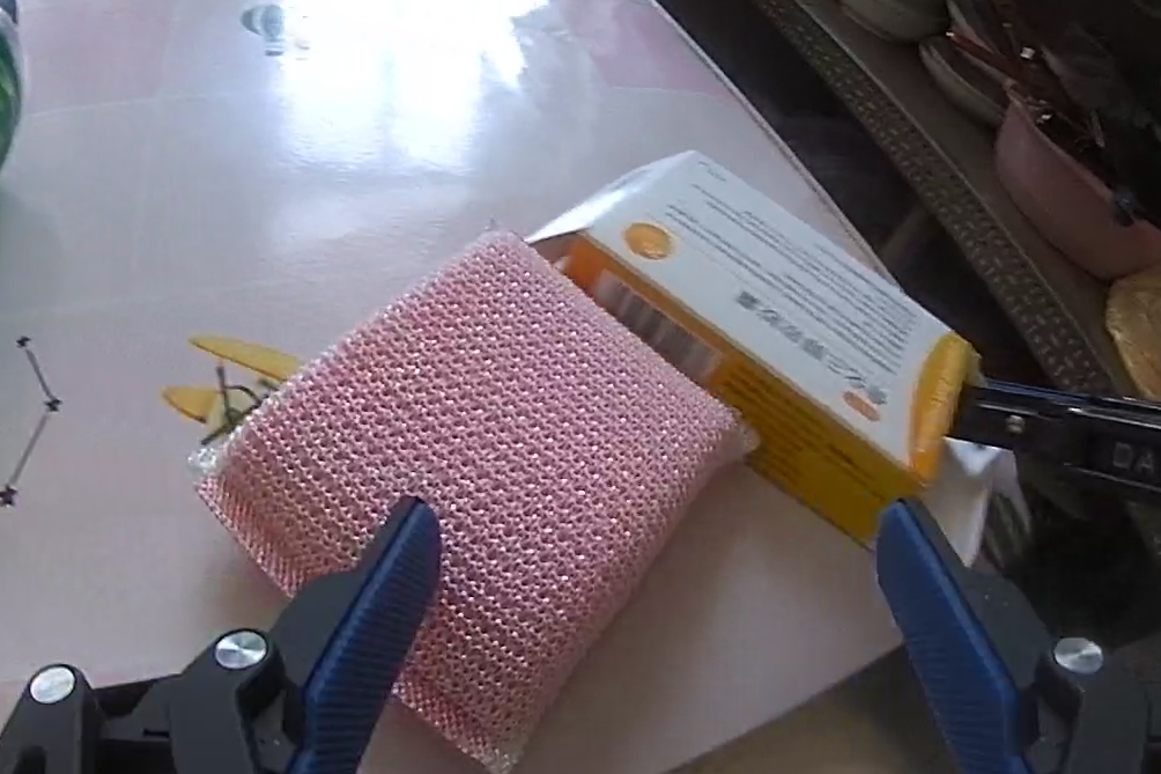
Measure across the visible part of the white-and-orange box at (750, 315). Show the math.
Actual size ≈ 12.1 cm
Edges: (599, 193), (937, 466)
Size in the image = √((937 - 599)² + (466 - 193)²) = 434 px
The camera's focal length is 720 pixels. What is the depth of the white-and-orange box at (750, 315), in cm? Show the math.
Distance from the camera = focal length × actual size / size in the image = 720 × 12.1 / 434 = 20.1 cm
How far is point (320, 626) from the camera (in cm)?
7.8
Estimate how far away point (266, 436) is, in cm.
11.7
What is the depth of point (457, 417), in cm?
13.3
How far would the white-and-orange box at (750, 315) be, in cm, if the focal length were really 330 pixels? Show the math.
Distance from the camera = focal length × actual size / size in the image = 330 × 12.1 / 434 = 9.2 cm
